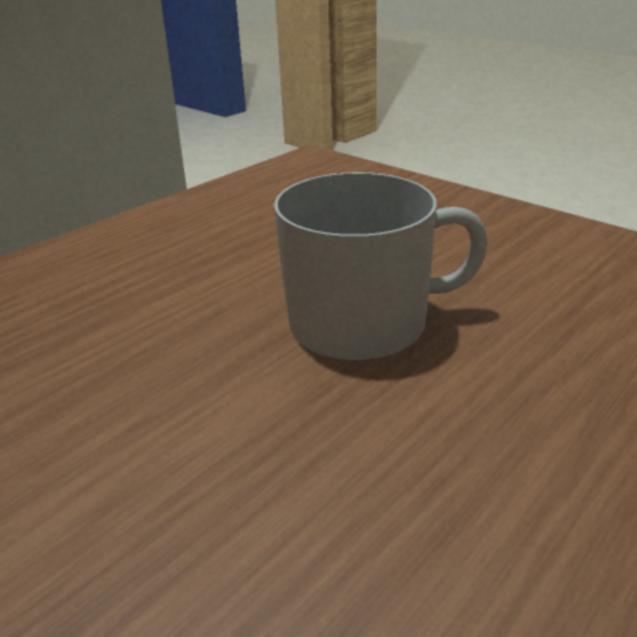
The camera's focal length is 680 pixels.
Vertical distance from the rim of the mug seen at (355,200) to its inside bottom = 7 cm
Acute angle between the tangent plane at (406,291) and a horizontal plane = 87 degrees
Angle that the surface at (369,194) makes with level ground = 89 degrees
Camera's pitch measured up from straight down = 57 degrees
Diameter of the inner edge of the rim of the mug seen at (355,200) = 9 cm
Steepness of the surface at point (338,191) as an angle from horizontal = 89 degrees
